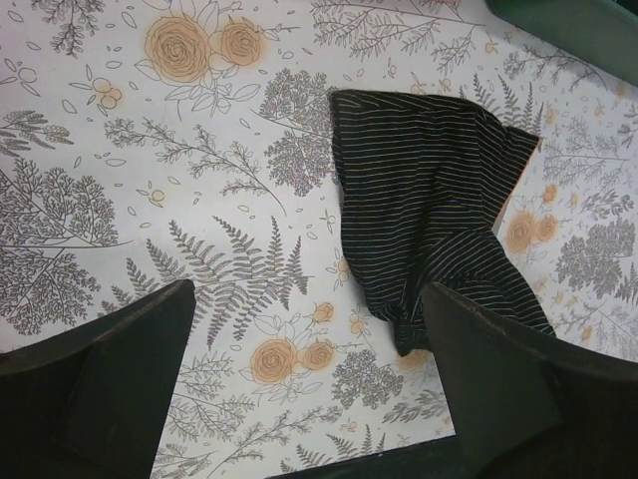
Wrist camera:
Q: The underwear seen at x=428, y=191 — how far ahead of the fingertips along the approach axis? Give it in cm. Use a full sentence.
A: Along where the gripper points, the separation between its tips and the underwear seen at x=428, y=191 is 17.3cm.
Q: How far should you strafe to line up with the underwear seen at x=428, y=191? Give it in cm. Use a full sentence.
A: With respect to the gripper tips, the lateral displacement of the underwear seen at x=428, y=191 is 10.3cm to the right.
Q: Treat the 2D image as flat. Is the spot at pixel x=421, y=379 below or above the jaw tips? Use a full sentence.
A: In the 2D image, the spot at pixel x=421, y=379 is below the jaw tips.
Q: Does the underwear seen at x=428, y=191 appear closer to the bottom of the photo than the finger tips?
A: No.
